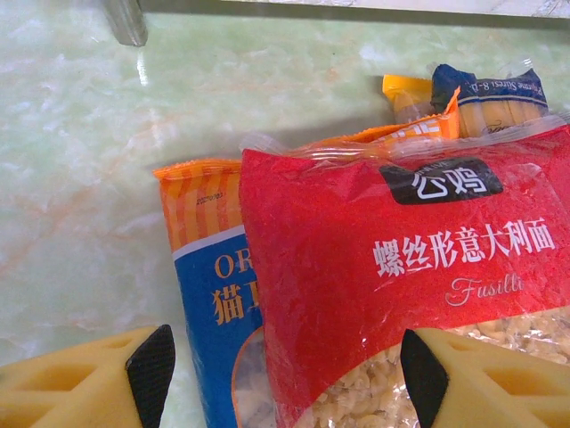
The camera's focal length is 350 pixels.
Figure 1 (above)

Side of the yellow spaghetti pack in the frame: right.
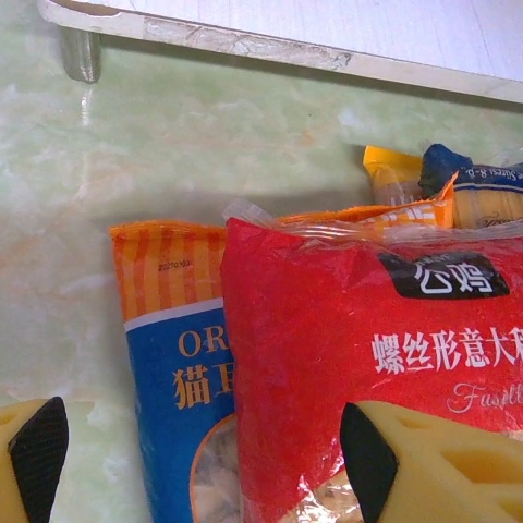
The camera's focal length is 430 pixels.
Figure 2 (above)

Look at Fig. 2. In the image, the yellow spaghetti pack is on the left.
